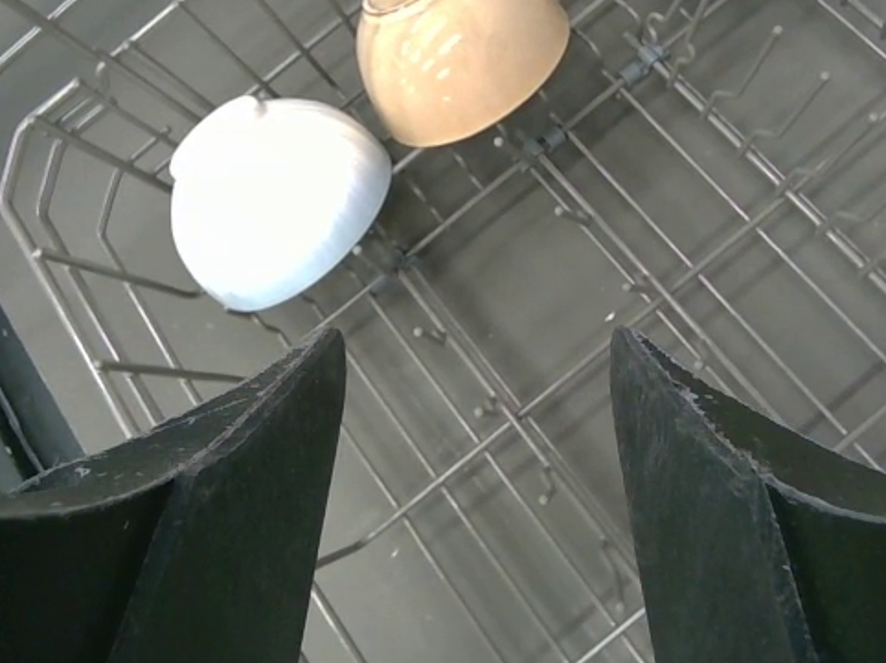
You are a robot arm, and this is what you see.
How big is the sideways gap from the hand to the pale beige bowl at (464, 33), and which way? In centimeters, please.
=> Centering the tool tip on the pale beige bowl at (464, 33) calls for a sideways translation of 1.0 cm to the left.
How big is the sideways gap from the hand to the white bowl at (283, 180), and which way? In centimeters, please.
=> Centering the tool tip on the white bowl at (283, 180) calls for a sideways translation of 9.2 cm to the left.
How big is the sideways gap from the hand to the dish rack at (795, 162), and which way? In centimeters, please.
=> Centering the tool tip on the dish rack at (795, 162) calls for a sideways translation of 17.7 cm to the right.
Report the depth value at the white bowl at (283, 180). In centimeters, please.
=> Seen from the camera, the white bowl at (283, 180) lies at a depth of 32.8 cm.
